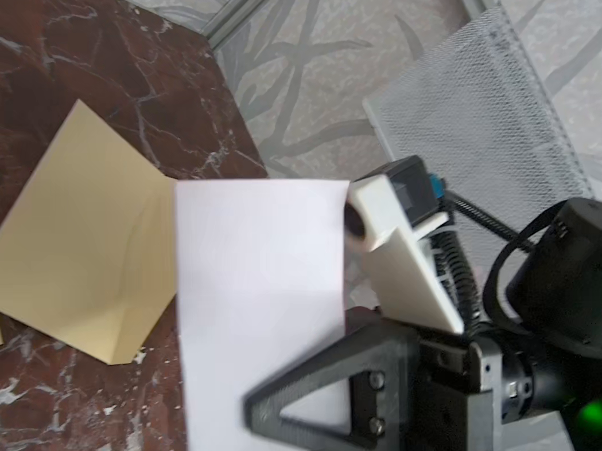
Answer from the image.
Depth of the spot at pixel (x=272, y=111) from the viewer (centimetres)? ~73.4 centimetres
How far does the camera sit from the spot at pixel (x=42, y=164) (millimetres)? ~302 millimetres
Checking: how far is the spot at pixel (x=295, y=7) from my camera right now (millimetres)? ~697 millimetres
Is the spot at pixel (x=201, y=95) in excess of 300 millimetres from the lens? Yes
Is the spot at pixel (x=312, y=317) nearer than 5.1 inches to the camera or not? No
